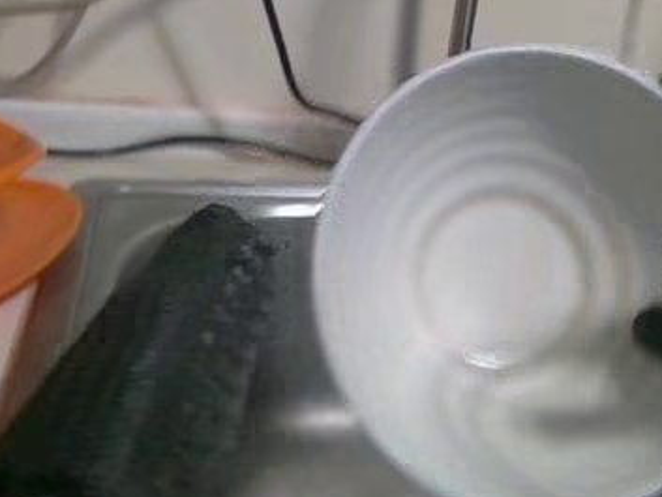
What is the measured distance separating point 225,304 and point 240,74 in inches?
20.06

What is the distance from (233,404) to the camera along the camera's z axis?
3.12 inches

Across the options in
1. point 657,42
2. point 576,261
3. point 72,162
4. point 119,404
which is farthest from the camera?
point 657,42

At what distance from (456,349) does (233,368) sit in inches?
6.25

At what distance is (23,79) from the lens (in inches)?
21.26

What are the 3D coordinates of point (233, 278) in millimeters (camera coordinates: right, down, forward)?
(-11, 3, 85)

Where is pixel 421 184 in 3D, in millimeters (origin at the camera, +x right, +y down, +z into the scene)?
(28, -19, 224)

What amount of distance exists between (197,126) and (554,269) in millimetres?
397

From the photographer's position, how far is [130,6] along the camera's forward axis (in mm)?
530

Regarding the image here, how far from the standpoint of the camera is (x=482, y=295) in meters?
0.234

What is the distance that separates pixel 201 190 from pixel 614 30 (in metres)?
0.392

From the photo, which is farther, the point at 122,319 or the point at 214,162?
the point at 214,162

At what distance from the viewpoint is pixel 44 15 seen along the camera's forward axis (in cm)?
51.9

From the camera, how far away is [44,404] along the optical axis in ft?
0.213

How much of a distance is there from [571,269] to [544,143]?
0.040 m

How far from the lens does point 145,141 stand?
0.555 meters

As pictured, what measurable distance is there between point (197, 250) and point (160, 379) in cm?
2.1

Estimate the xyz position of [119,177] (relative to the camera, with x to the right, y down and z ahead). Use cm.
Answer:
(-13.6, -4.7, 49.8)

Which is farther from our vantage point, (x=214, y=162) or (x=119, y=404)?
(x=214, y=162)

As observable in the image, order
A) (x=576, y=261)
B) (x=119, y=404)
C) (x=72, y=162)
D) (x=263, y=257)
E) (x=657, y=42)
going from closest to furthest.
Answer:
(x=119, y=404) → (x=263, y=257) → (x=576, y=261) → (x=72, y=162) → (x=657, y=42)

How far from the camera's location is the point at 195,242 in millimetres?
86

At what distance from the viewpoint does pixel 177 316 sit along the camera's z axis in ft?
0.242
